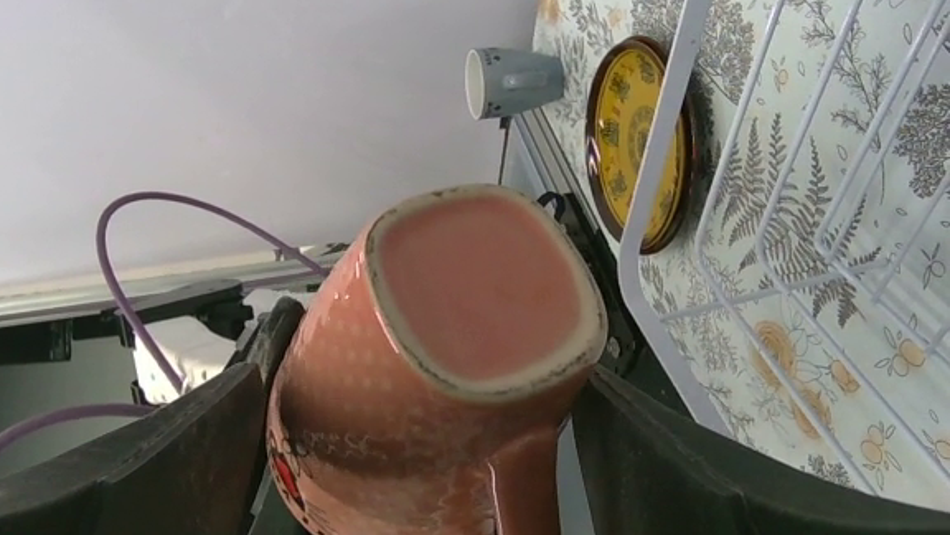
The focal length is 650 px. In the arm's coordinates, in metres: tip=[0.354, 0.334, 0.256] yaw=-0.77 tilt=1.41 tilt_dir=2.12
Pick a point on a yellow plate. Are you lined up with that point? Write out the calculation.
Yellow plate: at (625, 89)
Where the gripper would land if it went straight down: right of the image
Gap right in the image ≈ -0.351 m
Gap up in the image ≈ -0.063 m
Image right, in the arm's axes = (cos(yaw), sin(yaw)) = (cos(-0.77), sin(-0.77)) = (0.718, -0.696)
Image up, in the arm's axes = (-sin(yaw), cos(yaw)) = (0.696, 0.718)
Move = gap right × image right + gap up × image up = -0.351 × (0.718, -0.696) + (-0.063) × (0.696, 0.718) = (-0.296, 0.199) m
Target = tip + move = (0.354, 0.334) + (-0.296, 0.199) = (0.058, 0.533) m
Length of the move = √((-0.296)² + 0.199²) = 0.357 m
Lined up (within 0.02 m)? 0.357 ≥ 0.02, so no
